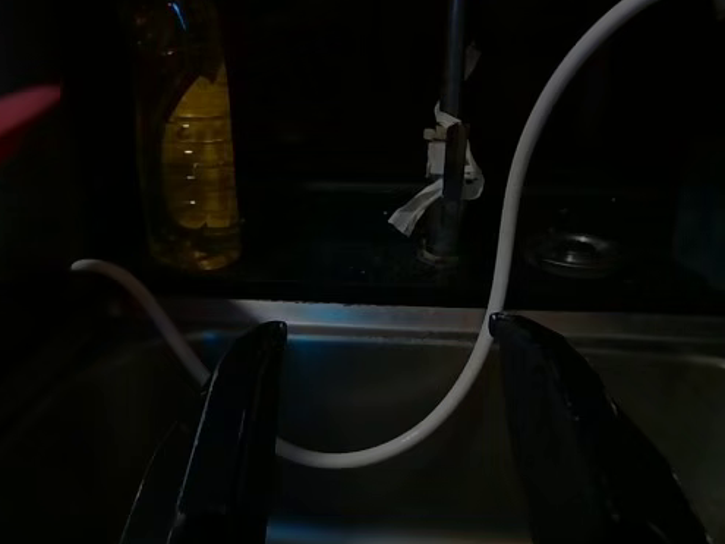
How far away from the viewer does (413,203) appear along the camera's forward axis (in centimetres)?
42.5

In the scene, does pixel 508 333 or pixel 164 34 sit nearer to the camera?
pixel 508 333

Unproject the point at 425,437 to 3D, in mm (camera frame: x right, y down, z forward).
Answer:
(45, 119, 429)

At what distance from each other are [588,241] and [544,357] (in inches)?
16.65

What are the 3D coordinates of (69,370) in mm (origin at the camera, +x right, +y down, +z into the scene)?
(-201, 67, 396)

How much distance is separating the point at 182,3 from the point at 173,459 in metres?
0.41

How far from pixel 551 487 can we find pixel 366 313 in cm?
36.6

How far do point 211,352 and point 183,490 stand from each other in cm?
38.9

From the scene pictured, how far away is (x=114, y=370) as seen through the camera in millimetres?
415

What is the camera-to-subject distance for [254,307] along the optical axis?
0.45 meters

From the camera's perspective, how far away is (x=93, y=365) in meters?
0.41

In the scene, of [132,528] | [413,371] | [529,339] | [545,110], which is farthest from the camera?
[413,371]

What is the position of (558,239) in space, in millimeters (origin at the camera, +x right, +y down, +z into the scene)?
(160, -27, 485)

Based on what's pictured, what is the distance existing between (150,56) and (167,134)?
0.06 meters

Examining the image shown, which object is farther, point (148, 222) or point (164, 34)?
point (148, 222)

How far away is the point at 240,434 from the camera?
7.4 cm

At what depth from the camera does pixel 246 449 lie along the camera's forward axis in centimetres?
7.3

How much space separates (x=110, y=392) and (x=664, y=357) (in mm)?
390

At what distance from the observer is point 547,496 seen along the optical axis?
0.08m

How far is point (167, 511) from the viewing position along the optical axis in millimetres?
66

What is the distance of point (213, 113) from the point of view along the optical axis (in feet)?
1.45

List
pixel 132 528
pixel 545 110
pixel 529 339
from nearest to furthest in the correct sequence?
pixel 132 528
pixel 529 339
pixel 545 110

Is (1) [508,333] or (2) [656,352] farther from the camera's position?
(2) [656,352]
